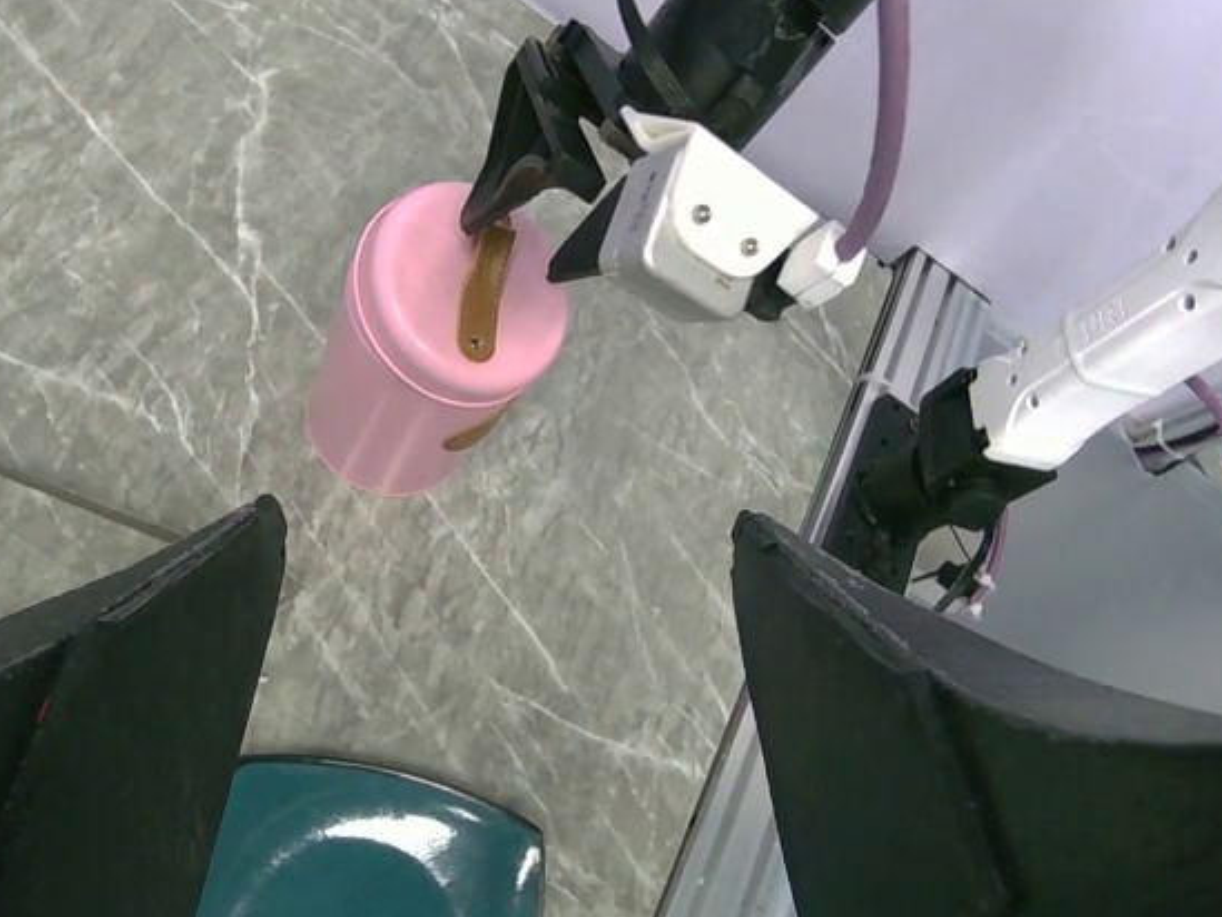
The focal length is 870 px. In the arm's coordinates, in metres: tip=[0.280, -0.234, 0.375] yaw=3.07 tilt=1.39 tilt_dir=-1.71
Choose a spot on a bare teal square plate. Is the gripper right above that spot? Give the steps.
Bare teal square plate: at (343, 858)
Going straight down, the gripper lands at: (289, 763)
Error right in the image ~ 0.033 m
Error up in the image ~ -0.041 m
Image right, in the arm's axes = (cos(yaw), sin(yaw)) = (cos(3.07), sin(3.07)) = (-0.997, 0.072)
Image up, in the arm's axes = (-sin(yaw), cos(yaw)) = (-0.072, -0.997)
Move = error right * image right + error up * image up = 0.033 * (-0.997, 0.072) + (-0.041) * (-0.072, -0.997) = (-0.030, 0.043) m
Target = tip + move = (0.280, -0.234) + (-0.030, 0.043) = (0.250, -0.191) m
Distance to move = sqrt((-0.030)**2 + 0.043**2) = 0.052 m
Lined up (within 0.02 m)? 0.052 >= 0.02, so no
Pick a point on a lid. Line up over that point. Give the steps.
Lid: at (412, 268)
Going straight down, the gripper lands at: (289, 763)
Error right in the image ~ 0.008 m
Error up in the image ~ 0.193 m
Image right, in the arm's axes = (cos(yaw), sin(yaw)) = (cos(3.07), sin(3.07)) = (-0.997, 0.072)
Image up, in the arm's axes = (-sin(yaw), cos(yaw)) = (-0.072, -0.997)
Move = error right * image right + error up * image up = 0.008 * (-0.997, 0.072) + 0.193 * (-0.072, -0.997) = (-0.022, -0.192) m
Target = tip + move = (0.280, -0.234) + (-0.022, -0.192) = (0.258, -0.426) m
Distance to move = sqrt((-0.022)**2 + (-0.192)**2) = 0.193 m
Lined up before the move (within 0.02 m)? 0.193 >= 0.02, so no
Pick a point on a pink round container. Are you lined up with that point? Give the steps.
Pink round container: at (401, 401)
Going straight down, the gripper lands at: (289, 763)
Error right in the image ~ 0.020 m
Error up in the image ~ 0.157 m
Image right, in the arm's axes = (cos(yaw), sin(yaw)) = (cos(3.07), sin(3.07)) = (-0.997, 0.072)
Image up, in the arm's axes = (-sin(yaw), cos(yaw)) = (-0.072, -0.997)
Move = error right * image right + error up * image up = 0.020 * (-0.997, 0.072) + 0.157 * (-0.072, -0.997) = (-0.031, -0.155) m
Target = tip + move = (0.280, -0.234) + (-0.031, -0.155) = (0.249, -0.389) m
Distance to move = sqrt((-0.031)**2 + (-0.155)**2) = 0.158 m
Lined up (within 0.02 m)? 0.158 >= 0.02, so no
